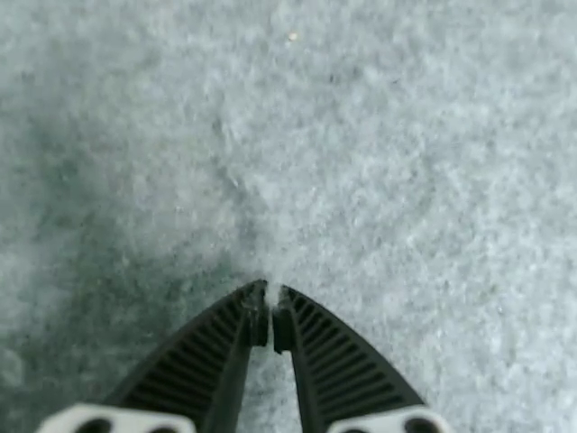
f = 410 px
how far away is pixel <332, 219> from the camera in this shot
It's 13.7 cm away.
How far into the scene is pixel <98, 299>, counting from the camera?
13.7 cm from the camera.
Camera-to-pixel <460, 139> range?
Somewhere near 13.8 cm.
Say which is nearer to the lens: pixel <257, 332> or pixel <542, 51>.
It's pixel <257, 332>.
